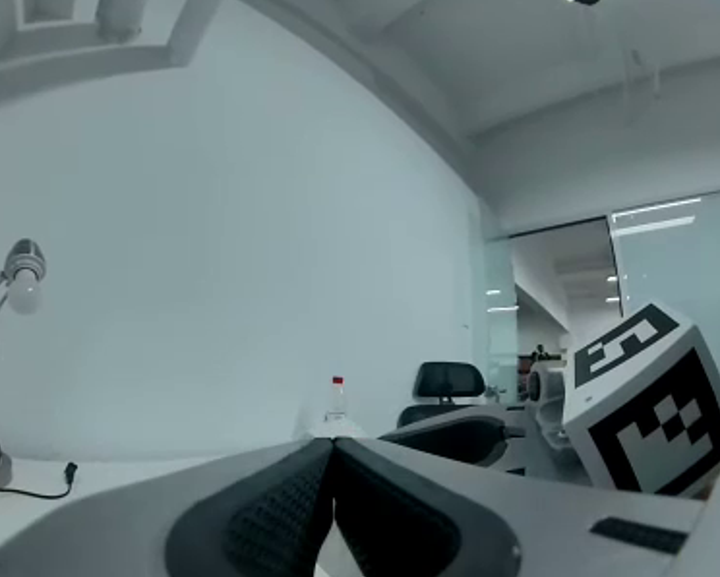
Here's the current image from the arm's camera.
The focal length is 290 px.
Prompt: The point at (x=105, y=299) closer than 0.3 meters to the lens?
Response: Nope

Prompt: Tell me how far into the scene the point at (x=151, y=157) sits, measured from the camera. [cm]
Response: 61.6 centimeters

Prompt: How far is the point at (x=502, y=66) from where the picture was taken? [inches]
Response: 83.3 inches

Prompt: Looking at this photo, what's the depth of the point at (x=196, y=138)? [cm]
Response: 70.8 centimeters

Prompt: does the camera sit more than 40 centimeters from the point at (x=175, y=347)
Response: Yep

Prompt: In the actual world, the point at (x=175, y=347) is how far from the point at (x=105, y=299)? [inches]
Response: 7.9 inches

